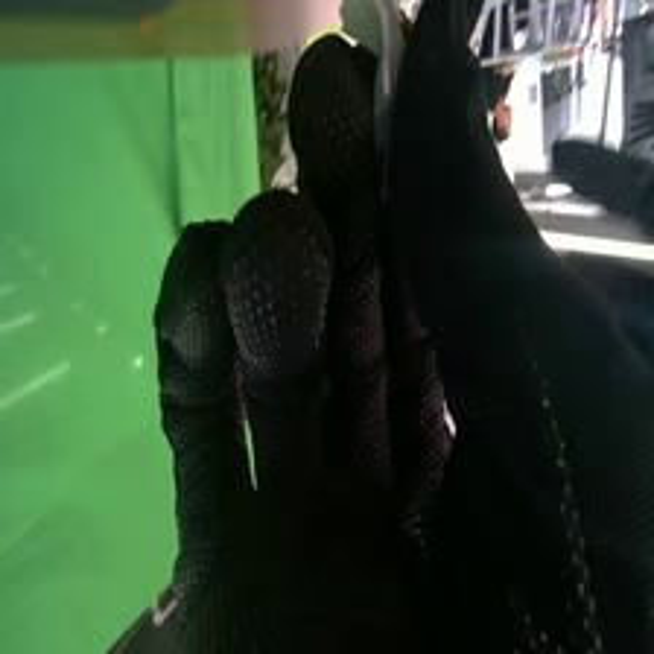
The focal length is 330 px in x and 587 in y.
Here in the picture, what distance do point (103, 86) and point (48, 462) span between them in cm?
65.9

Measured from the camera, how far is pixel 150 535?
1208 millimetres

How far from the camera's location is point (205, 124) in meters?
1.232

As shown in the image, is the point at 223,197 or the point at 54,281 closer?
the point at 54,281

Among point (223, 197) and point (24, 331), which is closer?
point (24, 331)

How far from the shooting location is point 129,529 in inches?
45.84

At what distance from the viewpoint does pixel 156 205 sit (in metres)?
1.117

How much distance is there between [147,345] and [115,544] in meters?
0.406

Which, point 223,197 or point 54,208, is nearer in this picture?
point 54,208

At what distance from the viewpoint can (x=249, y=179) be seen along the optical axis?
55.19 inches

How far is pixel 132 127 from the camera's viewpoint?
104.4 cm

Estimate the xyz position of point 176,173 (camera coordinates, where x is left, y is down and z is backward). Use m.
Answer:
(0.542, -0.300, -1.159)

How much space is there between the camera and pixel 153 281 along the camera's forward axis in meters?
1.133

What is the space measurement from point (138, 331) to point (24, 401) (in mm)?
306

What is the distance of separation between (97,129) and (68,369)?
0.415 m

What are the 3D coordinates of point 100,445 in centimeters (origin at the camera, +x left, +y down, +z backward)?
(75.3, 22.3, -107.4)

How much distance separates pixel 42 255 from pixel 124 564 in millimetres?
648

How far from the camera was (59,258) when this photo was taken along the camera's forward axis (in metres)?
0.943

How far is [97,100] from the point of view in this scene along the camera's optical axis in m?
0.970

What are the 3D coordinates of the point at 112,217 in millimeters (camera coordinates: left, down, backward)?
(681, -189, -1023)

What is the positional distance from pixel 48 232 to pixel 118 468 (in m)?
0.474
